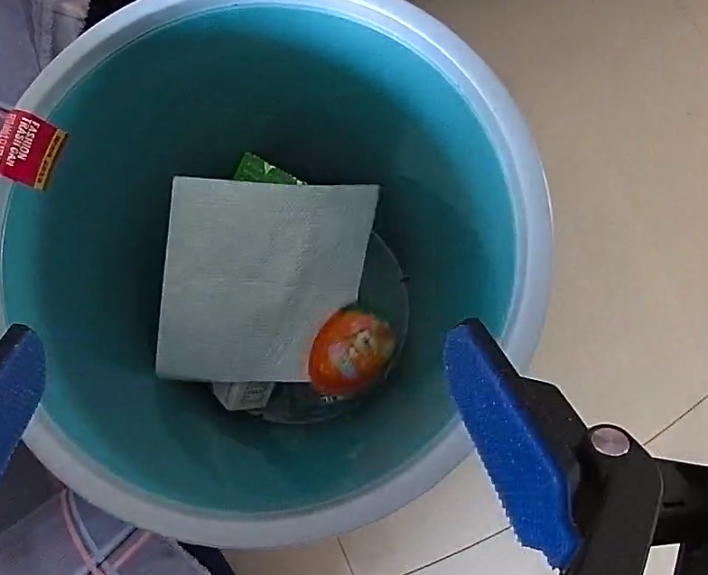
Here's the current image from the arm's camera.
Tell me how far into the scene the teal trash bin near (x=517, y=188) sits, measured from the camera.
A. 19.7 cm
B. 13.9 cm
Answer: A
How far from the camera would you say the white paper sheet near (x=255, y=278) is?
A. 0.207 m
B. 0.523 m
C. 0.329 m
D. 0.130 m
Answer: C
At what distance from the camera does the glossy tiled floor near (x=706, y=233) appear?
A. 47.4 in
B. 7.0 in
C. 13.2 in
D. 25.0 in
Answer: D
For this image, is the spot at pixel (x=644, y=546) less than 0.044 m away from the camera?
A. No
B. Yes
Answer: A
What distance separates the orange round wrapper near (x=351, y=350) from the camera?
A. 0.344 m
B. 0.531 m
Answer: A
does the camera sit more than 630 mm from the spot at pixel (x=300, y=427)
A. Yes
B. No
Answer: B
